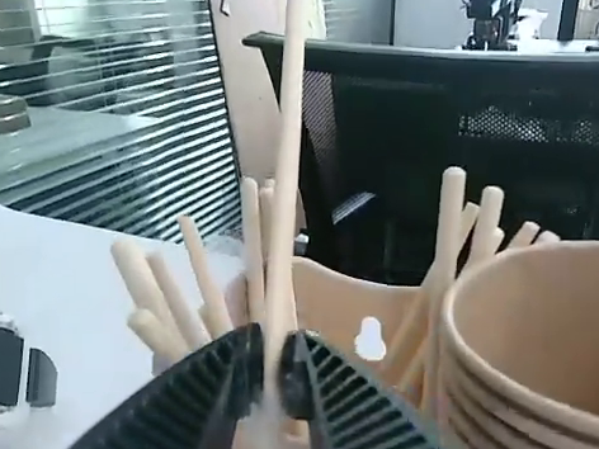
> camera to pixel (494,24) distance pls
0.970 m
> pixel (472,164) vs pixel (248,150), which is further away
Pixel (248,150)
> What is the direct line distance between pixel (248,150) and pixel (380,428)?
0.996 m
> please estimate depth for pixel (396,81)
0.522 m
